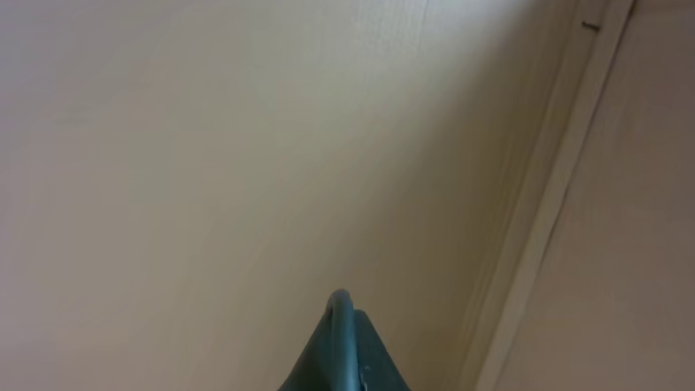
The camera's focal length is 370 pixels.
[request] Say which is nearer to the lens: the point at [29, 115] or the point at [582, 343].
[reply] That would be the point at [29, 115].
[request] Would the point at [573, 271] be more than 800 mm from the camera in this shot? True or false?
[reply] False
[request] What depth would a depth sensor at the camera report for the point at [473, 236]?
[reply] Depth: 455 mm.
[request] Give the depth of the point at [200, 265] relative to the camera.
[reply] Maybe 356 mm.
